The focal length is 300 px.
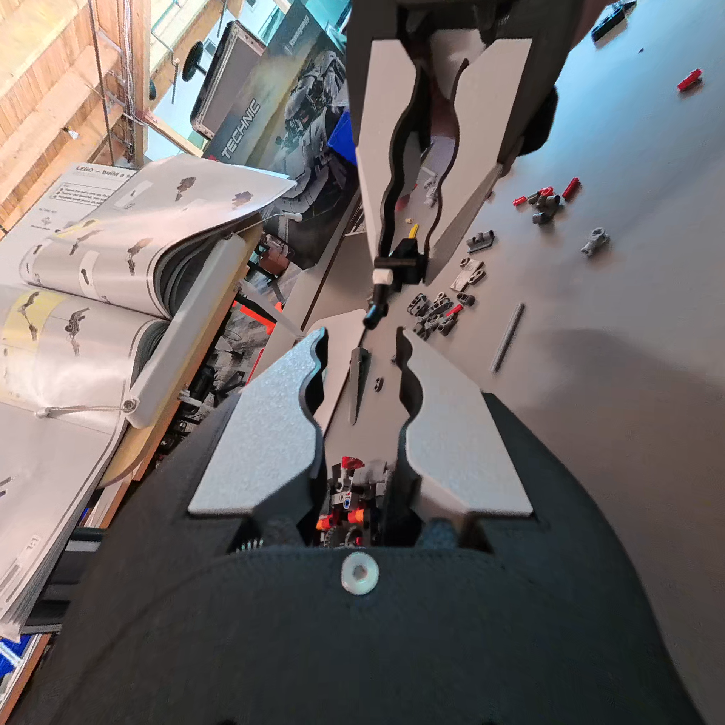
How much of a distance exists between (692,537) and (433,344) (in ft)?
0.620

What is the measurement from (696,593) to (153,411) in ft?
1.136

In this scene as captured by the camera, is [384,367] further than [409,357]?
Yes

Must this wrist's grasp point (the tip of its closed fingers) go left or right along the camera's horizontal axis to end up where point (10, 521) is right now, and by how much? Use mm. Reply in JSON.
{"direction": "left", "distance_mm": 274}

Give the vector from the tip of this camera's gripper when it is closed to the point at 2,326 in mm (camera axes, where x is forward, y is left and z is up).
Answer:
(137, 342, 18)

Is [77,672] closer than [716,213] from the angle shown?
Yes

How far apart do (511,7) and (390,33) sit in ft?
0.160

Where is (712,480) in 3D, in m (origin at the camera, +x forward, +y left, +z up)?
(0.120, -0.139, -0.047)

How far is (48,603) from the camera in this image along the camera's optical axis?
0.544m

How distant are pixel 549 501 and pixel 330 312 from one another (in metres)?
0.443

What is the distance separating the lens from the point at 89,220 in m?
0.351

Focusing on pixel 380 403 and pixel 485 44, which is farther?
pixel 380 403

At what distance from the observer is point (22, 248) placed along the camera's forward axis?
1.177 feet

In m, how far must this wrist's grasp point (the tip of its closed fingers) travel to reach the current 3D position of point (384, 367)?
0.166

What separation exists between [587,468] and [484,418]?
110 millimetres

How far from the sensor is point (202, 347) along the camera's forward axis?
0.305 meters

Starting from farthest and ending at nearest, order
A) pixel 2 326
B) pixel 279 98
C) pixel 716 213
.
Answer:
pixel 279 98 → pixel 2 326 → pixel 716 213

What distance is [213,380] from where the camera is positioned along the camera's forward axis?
3.126 m

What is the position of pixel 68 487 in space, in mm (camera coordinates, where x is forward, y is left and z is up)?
(245, 237, -101)

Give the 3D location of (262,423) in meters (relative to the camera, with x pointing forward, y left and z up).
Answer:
(0.082, 0.027, -0.017)

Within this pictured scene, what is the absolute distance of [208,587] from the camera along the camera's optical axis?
48mm

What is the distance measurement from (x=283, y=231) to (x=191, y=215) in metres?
0.293

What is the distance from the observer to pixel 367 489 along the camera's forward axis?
214mm

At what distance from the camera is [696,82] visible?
196 mm

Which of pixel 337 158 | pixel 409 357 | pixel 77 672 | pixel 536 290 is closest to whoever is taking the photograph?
pixel 77 672

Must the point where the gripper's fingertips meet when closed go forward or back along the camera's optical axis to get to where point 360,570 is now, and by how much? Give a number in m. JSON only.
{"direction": "back", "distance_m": 0.100}

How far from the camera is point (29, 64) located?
3.200 m
